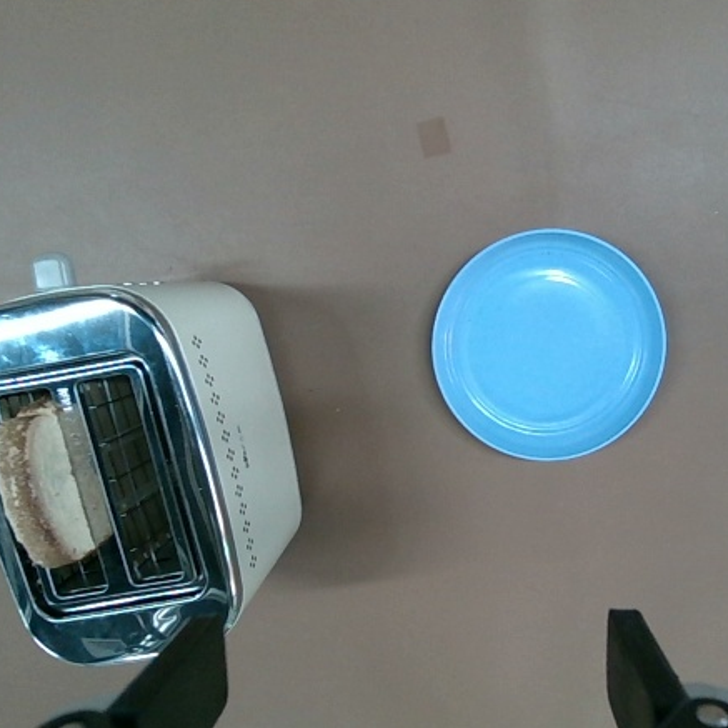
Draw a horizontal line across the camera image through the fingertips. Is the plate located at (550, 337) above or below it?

above

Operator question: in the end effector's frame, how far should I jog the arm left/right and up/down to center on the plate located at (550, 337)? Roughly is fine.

9 cm to the right, 7 cm up

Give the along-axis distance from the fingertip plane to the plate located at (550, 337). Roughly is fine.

41 cm

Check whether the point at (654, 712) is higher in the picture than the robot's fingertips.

no

